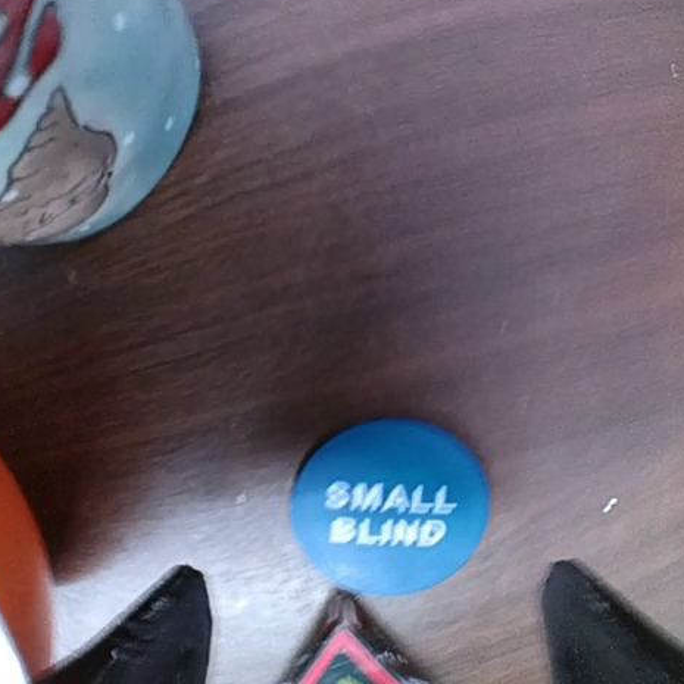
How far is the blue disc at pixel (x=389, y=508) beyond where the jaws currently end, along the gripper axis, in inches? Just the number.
0.9
